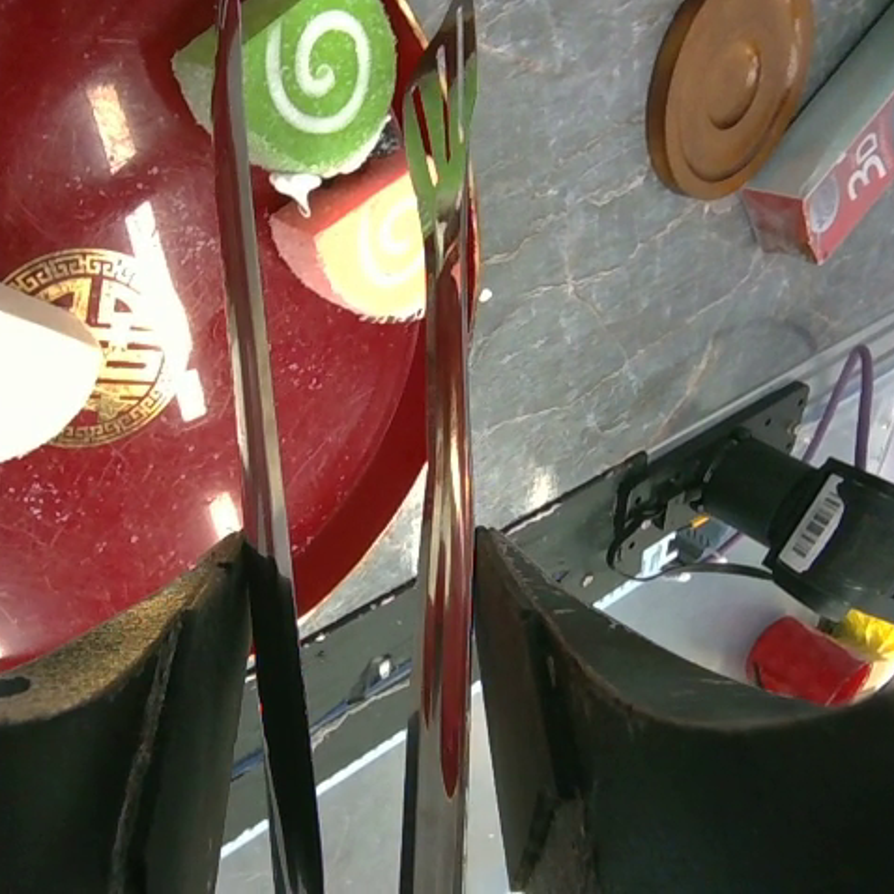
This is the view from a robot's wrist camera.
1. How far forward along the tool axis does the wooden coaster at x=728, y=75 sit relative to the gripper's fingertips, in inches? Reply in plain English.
Measured along the approach axis, the fingertips are short of the wooden coaster at x=728, y=75 by 11.2 in.
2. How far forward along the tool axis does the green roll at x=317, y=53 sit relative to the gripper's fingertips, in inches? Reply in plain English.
Measured along the approach axis, the fingertips are short of the green roll at x=317, y=53 by 5.4 in.
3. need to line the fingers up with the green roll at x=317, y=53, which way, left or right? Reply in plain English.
The green roll at x=317, y=53 is positioned to the gripper's left.
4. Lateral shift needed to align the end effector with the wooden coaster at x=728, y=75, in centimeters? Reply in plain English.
The left/right gap between the gripper fingers and the wooden coaster at x=728, y=75 measures 17.7 cm right.
